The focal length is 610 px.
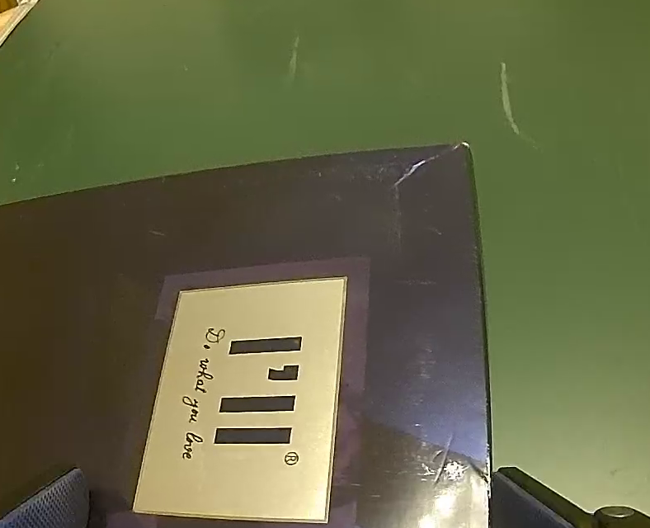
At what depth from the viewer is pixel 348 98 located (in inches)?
11.62

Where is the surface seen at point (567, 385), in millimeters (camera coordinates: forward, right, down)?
(183, 78, 37)

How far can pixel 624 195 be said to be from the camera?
0.737 ft

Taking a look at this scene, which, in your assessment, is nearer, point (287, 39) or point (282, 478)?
point (282, 478)

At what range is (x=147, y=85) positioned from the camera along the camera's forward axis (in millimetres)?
347

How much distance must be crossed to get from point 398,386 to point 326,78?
0.702 feet

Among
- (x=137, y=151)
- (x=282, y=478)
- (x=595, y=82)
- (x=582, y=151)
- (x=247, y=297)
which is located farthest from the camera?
(x=137, y=151)

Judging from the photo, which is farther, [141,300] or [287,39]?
[287,39]

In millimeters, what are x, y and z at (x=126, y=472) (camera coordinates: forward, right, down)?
(134, -47, 49)

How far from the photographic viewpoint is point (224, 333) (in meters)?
0.151

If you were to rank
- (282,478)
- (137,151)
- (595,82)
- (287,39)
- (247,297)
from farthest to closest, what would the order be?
1. (287,39)
2. (137,151)
3. (595,82)
4. (247,297)
5. (282,478)

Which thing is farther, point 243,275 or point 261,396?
point 243,275

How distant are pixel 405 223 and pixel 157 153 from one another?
7.13 inches

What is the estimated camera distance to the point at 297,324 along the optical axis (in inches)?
5.85

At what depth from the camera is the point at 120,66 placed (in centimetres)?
37.3

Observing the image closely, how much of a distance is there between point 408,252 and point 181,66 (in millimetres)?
252

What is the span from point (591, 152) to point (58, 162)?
273 mm

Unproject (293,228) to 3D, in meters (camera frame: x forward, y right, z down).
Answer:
(0.167, -0.009, -0.010)

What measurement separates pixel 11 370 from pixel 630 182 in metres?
0.233

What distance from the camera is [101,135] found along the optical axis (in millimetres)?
325

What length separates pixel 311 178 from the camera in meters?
0.177

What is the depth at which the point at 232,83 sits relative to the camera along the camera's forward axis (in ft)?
1.067

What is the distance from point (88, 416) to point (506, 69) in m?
0.247
